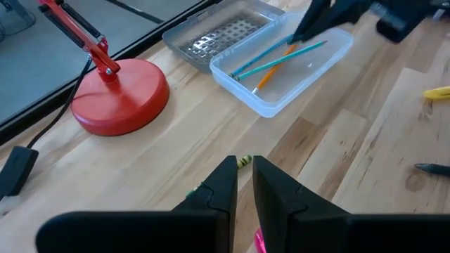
### If the blue pencil located at (238, 71) is towed to the right on screen, is it being pulled toward the teal pencil located at (319, 44)?
Yes.

### If you had to nudge the teal pencil located at (319, 44) out of the gripper's reach, which direction, right or left, in the camera frame would you nudge it?
Right.

### When the blue pencil located at (238, 71) is pulled away from the yellow marker located at (439, 93), which side of the blue pencil located at (238, 71) goes first, right or left?
Left.

